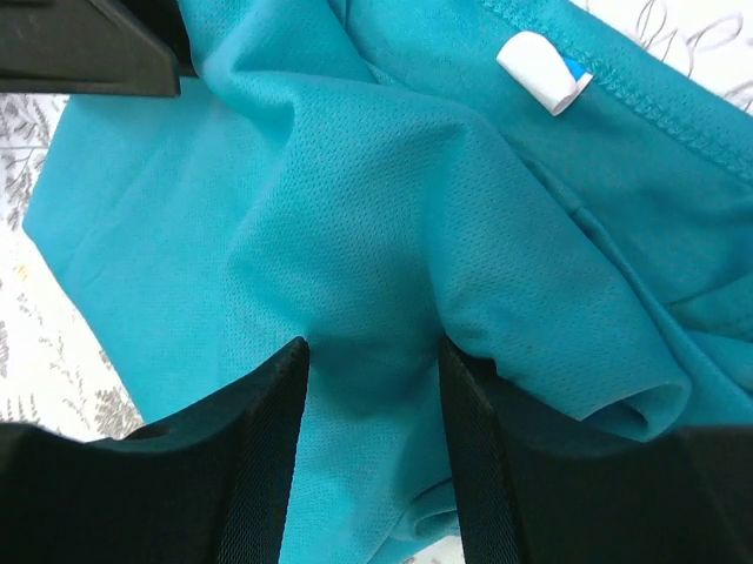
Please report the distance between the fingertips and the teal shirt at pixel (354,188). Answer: Around 2.1 in.
